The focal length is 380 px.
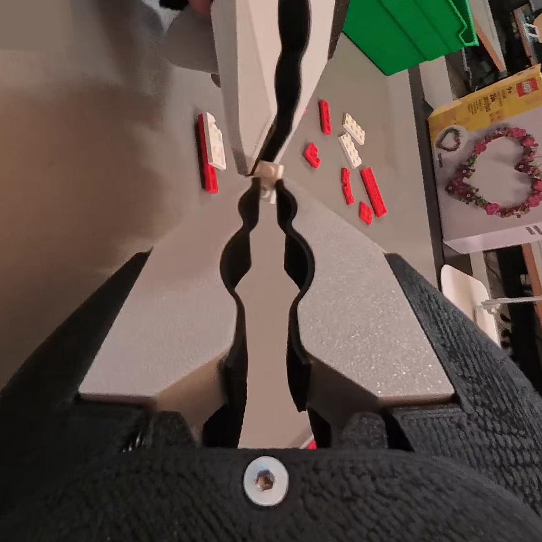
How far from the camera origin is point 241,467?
0.185 ft

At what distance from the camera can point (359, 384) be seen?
7.0 centimetres

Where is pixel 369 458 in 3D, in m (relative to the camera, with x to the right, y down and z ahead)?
(0.014, 0.024, 0.057)

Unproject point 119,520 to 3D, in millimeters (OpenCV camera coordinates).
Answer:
(-18, 29, 52)

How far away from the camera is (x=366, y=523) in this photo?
52mm

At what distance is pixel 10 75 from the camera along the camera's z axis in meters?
0.152

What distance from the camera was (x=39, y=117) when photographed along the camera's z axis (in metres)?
0.159

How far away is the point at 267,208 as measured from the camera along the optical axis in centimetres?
25.6

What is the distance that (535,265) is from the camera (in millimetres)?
1447

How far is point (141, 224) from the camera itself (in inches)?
7.42

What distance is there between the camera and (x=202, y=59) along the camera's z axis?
0.486ft
